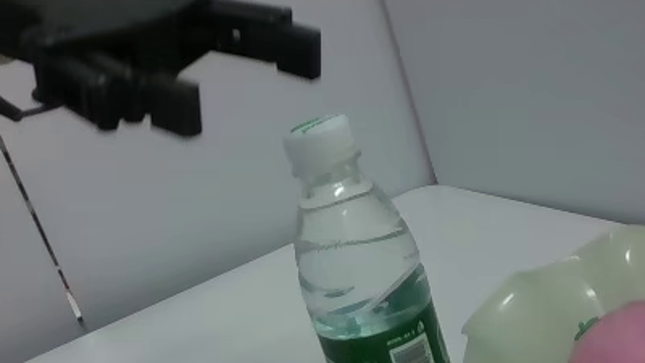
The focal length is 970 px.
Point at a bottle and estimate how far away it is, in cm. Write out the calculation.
Location: (363, 276)
Edge pixels: (308, 314), (425, 277)
Size in the image = sqrt((425 - 308)^2 + (314 - 277)^2) = 123 px
True size ≈ 5.8 cm
Depth = focal length * true size / size in the image = 970 * 5.8 / 123 = 45.7 cm
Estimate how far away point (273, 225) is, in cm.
89.2
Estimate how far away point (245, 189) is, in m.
0.872
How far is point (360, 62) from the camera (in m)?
0.881
